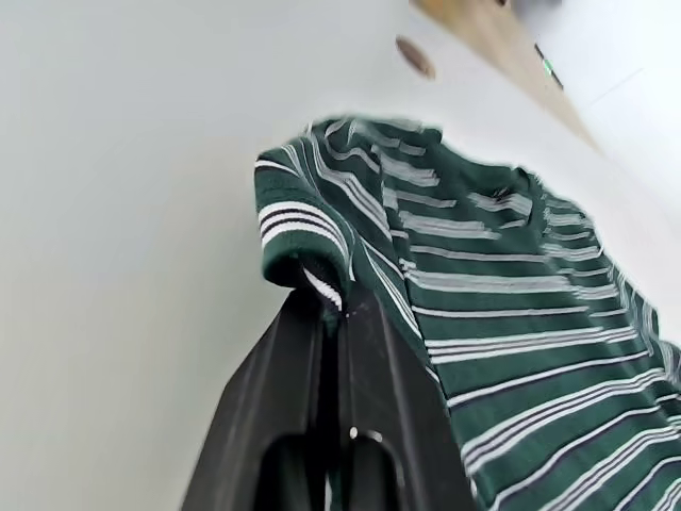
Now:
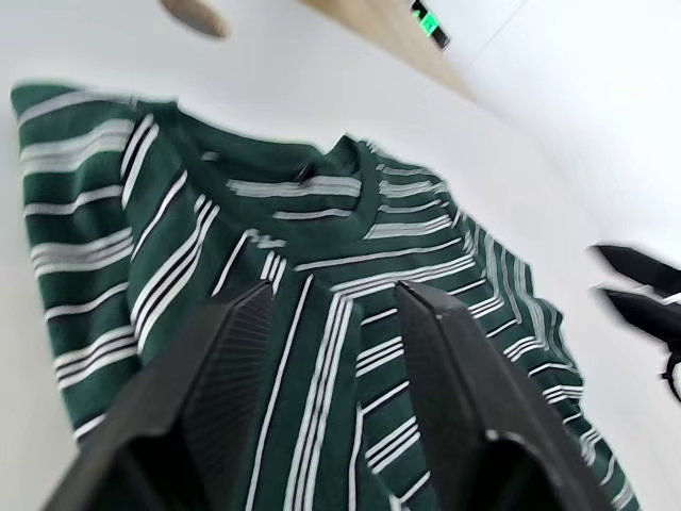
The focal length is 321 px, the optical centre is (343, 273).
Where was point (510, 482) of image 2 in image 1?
on the gripper
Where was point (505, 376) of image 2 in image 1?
on the gripper
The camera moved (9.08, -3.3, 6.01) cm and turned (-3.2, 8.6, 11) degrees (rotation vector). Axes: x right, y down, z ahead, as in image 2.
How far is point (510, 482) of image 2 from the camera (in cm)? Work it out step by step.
Same point in image 1: it moves with the camera, so can't triangulate
Estimated depth ≈ 5.0 cm
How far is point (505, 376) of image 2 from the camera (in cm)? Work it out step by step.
Same point in image 1: it moves with the camera, so can't triangulate
Estimated depth ≈ 5.7 cm
